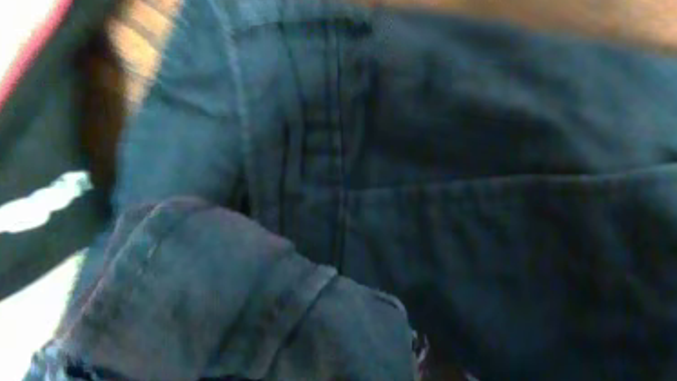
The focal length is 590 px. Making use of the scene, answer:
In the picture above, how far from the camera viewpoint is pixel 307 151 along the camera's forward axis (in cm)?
21.1

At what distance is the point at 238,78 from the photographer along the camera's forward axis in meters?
0.200

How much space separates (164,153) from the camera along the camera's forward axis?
7.80 inches

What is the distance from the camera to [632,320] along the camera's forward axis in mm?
230

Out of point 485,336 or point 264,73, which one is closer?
point 264,73

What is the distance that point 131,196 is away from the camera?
0.649 ft

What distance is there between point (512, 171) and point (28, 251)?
16.4 cm

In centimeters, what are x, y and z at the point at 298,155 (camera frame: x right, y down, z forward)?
(-1.3, -1.3, 20.9)

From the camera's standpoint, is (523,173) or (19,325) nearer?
(19,325)

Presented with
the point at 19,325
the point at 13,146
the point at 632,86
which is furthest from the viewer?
the point at 632,86

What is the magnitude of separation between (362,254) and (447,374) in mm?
143

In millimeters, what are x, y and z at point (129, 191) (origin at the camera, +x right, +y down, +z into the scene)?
(-67, 0, 198)

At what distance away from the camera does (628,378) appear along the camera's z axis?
0.742ft

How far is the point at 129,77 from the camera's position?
0.195m

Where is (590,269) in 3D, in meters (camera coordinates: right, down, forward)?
(0.101, 0.032, 0.230)

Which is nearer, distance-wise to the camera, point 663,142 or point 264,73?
point 264,73

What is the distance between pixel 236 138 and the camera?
0.663ft

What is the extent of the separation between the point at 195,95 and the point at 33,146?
2.01 inches

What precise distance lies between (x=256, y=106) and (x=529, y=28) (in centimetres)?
10.0

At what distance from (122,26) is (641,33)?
0.180 m

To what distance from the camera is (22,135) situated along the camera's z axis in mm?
166

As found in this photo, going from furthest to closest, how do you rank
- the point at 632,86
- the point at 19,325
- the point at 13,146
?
the point at 632,86 > the point at 19,325 > the point at 13,146

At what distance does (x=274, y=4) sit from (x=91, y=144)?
75 mm
